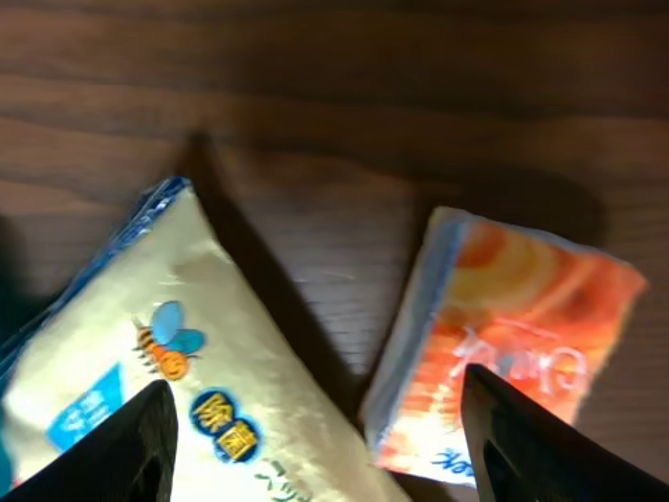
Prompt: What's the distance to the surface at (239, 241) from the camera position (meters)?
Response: 0.138

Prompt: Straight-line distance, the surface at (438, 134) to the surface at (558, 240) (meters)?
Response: 0.044

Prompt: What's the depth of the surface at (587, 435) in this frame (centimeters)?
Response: 16.0

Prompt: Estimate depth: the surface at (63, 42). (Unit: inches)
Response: 4.8

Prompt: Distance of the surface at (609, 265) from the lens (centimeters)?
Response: 12.2

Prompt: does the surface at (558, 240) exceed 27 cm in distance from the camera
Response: No

